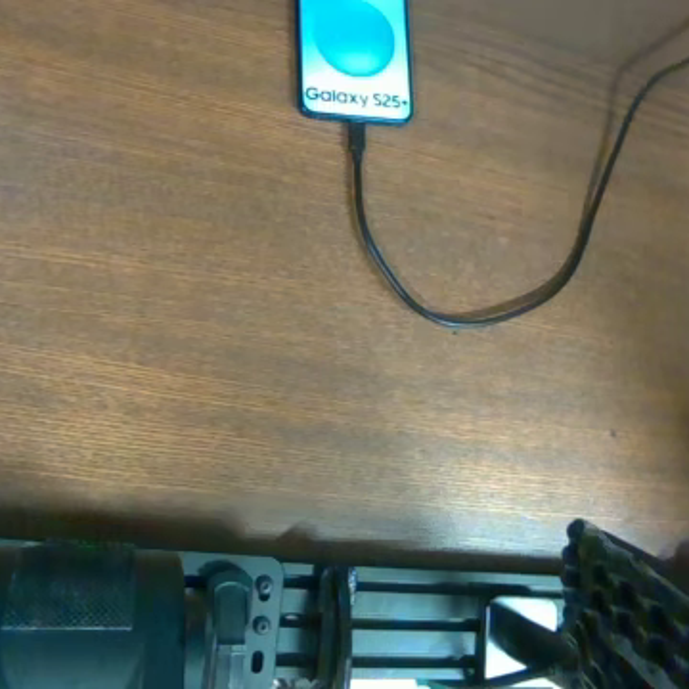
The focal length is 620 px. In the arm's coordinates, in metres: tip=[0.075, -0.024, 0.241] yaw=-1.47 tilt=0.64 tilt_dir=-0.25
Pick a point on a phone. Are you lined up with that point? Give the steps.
Phone: pixel (355, 31)
Spot straight below the gripper: (155, 469)
Error right in the picture: about 0.113 m
Error up in the picture: about 0.276 m
Picture right, in the arm's axes = (cos(yaw), sin(yaw)) = (cos(-1.47), sin(-1.47)) = (0.101, -0.995)
Picture up, in the arm's axes = (-sin(yaw), cos(yaw)) = (0.995, 0.101)
Move = error right * picture right + error up * picture up = 0.113 * (0.101, -0.995) + 0.276 * (0.995, 0.101) = (0.286, -0.085) m
New position = tip + move = (0.075, -0.024) + (0.286, -0.085) = (0.361, -0.109) m
Length of the move = sqrt(0.286^2 + (-0.085)^2) = 0.298 m
Lined up (within 0.02 m)? 0.298 >= 0.02, so no
